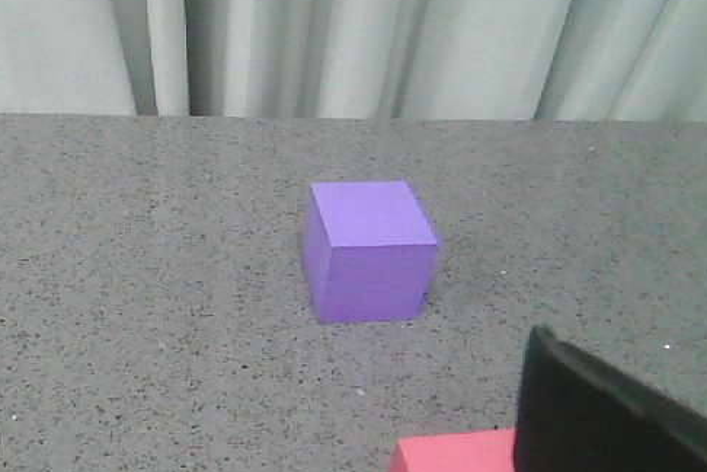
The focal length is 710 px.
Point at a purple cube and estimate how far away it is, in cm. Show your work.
Position in the image: (368, 244)
Endpoints: (368, 183), (371, 320)
Span in the image = √((371 - 368)² + (320 - 183)²) = 137 px
Actual span ≈ 8.2 cm
Depth = focal length · actual span / span in the image = 710 · 8.2 / 137 = 42.5 cm
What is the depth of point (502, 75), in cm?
60.8
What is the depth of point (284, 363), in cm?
39.5
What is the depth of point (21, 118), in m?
0.578
